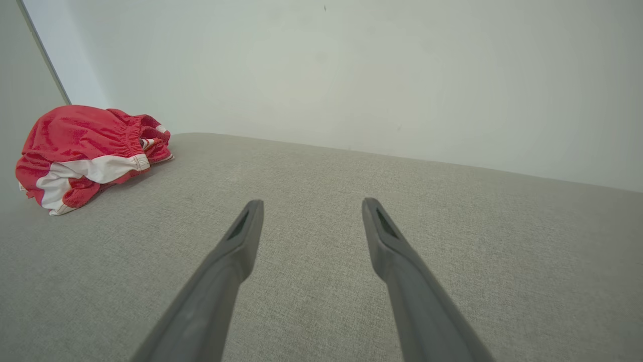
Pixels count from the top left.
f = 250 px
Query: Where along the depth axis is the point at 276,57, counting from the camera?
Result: It's 60.8 cm away.
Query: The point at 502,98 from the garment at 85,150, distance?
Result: 72.2 cm or so.
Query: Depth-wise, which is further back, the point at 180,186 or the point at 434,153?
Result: It's the point at 434,153.
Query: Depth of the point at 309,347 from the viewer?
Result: The point at 309,347 sits about 17.6 cm away.
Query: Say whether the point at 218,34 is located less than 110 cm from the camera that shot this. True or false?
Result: true
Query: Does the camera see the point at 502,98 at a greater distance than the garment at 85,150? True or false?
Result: true
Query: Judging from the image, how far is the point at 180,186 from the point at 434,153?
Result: Best guess: 53.3 cm.
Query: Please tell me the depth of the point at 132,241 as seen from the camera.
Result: Around 27.0 cm.
